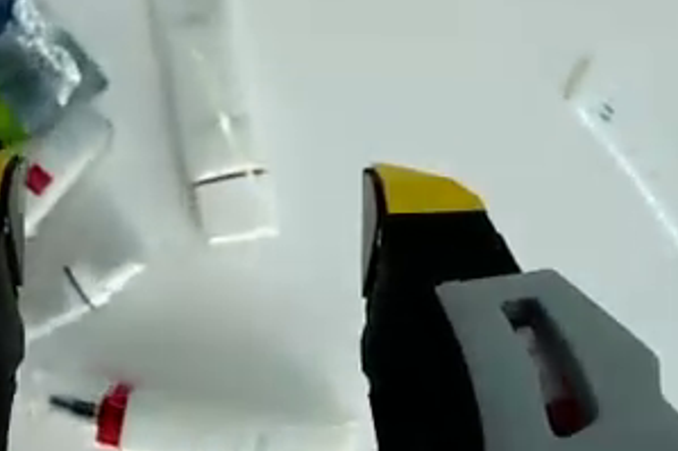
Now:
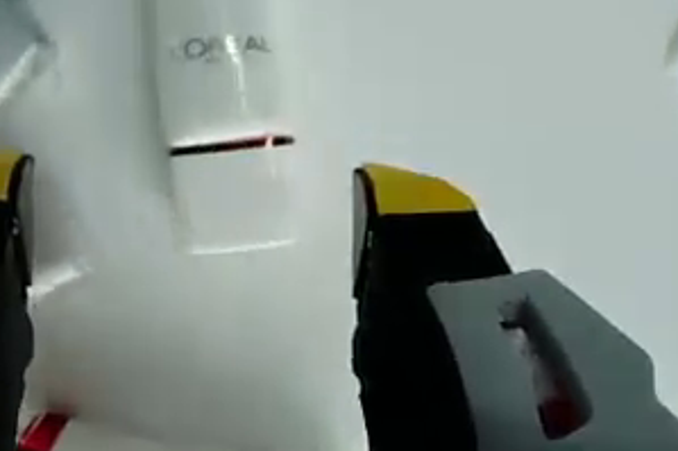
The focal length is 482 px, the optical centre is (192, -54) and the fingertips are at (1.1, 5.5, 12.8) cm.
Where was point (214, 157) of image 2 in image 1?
[220, 184]
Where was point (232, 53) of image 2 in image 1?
[225, 126]
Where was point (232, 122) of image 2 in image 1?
[229, 164]
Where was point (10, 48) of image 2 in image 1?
[89, 133]
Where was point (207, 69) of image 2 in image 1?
[211, 135]
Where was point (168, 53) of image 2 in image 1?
[188, 128]
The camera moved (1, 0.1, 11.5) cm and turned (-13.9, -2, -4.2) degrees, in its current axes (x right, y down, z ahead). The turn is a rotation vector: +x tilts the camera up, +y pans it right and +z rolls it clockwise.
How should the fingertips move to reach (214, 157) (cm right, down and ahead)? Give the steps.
Same point in image 1: (220, 184)
Lens distortion: too large to triangulate
Depth by eye ≈ 13.7 cm
Right of the camera ≈ 0.7 cm
Down from the camera ≈ 6.4 cm
Offset = (right, down, depth) - fingertips = (0.7, 6.4, 13.7) - (1.1, 5.5, 12.8) = (-0.4, 0.9, 0.9) cm
Between the fingers? maybe
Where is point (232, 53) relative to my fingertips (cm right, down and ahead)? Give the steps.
Same point in image 1: (225, 126)
Lens distortion: too large to triangulate
Depth by eye ≈ 15.4 cm
Right of the camera = (x - centre x) × depth / focal length = (232 - 192) × 15.4 / 482 = 1.3 cm
Down from the camera = (y - centre y) × depth / focal length = (53 - (-54)) × 15.4 / 482 = 3.4 cm
Offset = (right, down, depth) - fingertips = (1.3, 3.4, 15.4) - (1.1, 5.5, 12.8) = (0.2, -2.1, 2.6) cm
Between the fingers? no
